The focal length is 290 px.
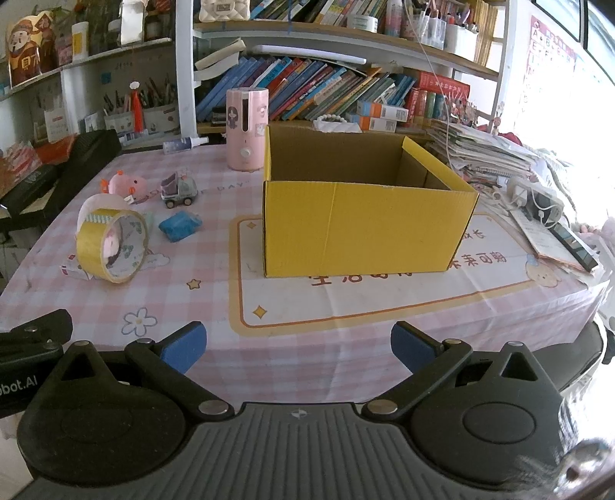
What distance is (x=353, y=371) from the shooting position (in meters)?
0.279

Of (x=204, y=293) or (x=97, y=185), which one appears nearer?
(x=204, y=293)

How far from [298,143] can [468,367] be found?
40.6cm

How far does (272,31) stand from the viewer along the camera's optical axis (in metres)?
0.589

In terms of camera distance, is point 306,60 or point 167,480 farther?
point 306,60

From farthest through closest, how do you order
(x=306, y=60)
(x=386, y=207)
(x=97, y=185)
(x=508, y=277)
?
(x=306, y=60) → (x=97, y=185) → (x=508, y=277) → (x=386, y=207)

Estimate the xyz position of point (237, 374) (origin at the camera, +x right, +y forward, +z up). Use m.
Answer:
(-0.058, 0.256, -0.114)

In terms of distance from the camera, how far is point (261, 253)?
34.7cm

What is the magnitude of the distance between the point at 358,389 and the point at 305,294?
0.416ft

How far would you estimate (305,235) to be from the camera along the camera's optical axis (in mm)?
283

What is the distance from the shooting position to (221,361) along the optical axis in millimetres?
247

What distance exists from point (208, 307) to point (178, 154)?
1.591ft

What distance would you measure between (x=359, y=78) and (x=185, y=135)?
49.9cm

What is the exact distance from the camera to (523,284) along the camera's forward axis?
12.96 inches

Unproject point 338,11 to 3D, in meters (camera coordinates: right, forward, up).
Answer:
(0.109, 0.549, 0.645)

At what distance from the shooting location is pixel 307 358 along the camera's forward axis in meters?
0.259

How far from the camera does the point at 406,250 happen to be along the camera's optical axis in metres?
0.308

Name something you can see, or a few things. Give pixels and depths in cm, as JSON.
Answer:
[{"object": "toy truck", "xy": [178, 190], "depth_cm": 41.2}, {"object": "spray bottle", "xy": [184, 145], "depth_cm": 62.3}, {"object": "pink cylindrical appliance", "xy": [246, 129], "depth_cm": 48.4}, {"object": "small flat box", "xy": [75, 271], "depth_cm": 28.2}, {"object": "yellow tape roll", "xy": [111, 244], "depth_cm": 29.8}, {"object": "smaller pink plush", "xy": [125, 184], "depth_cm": 40.4}]
